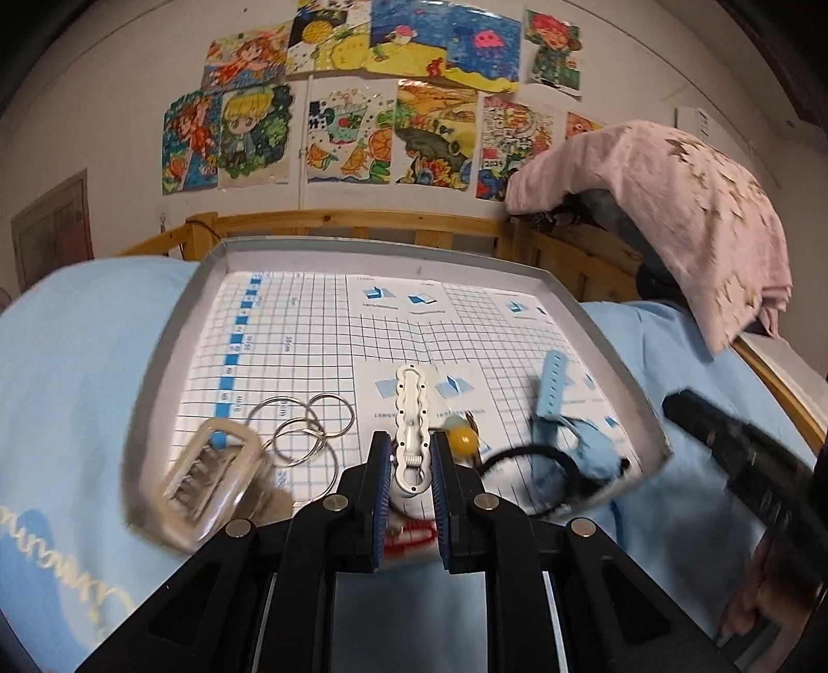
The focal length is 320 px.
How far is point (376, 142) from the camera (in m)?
0.804
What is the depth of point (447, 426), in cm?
18.2
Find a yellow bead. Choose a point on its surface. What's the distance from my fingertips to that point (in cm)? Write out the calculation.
Where the fingertips would meet: pixel (409, 445), depth ~ 13.1 cm
Yellow bead: pixel (464, 442), depth ~ 16.8 cm
Ahead = object depth - fingertip depth = 16.8 - 13.1 = 3.7 cm
Right of the fingertips ~ 3.0 cm
Down from the fingertips ~ 0.9 cm
Distance = sqrt(ahead**2 + right**2 + down**2) = sqrt(3.7**2 + 3.0**2 + 0.9**2) = 4.8 cm
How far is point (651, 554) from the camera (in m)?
0.127
